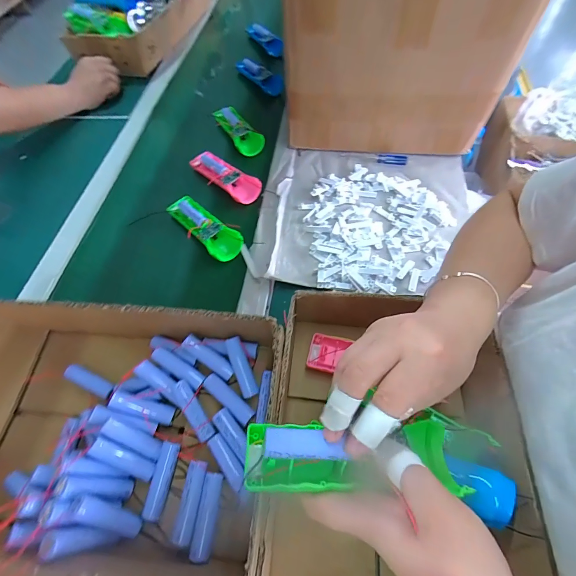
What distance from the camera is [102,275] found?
52.5 cm

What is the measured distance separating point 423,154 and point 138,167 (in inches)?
20.41

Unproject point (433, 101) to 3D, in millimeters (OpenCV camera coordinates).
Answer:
(233, -298, 493)

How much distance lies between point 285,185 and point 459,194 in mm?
299

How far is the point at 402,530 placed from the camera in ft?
0.579

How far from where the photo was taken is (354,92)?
493mm

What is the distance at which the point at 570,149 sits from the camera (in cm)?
78.1

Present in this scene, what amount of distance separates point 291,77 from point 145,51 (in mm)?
465

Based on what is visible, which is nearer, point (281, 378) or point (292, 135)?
point (281, 378)

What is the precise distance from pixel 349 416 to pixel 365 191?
0.433m

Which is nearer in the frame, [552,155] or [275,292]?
[275,292]

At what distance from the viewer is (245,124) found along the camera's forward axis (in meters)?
0.604

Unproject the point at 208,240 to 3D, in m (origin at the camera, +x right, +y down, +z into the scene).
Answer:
(-0.124, -0.074, 0.483)

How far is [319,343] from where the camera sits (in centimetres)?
38.7

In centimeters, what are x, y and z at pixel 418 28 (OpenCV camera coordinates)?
(17.0, -33.9, 40.3)

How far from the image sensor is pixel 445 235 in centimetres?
48.2

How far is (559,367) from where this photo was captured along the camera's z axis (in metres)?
0.231

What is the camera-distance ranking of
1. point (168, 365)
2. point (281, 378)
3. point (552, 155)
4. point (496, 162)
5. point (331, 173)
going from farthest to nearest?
point (496, 162) > point (552, 155) > point (331, 173) > point (168, 365) > point (281, 378)

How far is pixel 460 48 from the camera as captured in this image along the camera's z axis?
1.374ft

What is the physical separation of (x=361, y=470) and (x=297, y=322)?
229 mm

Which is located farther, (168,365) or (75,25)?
(75,25)

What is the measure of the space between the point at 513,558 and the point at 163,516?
309 mm

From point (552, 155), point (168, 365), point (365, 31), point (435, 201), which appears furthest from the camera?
point (552, 155)
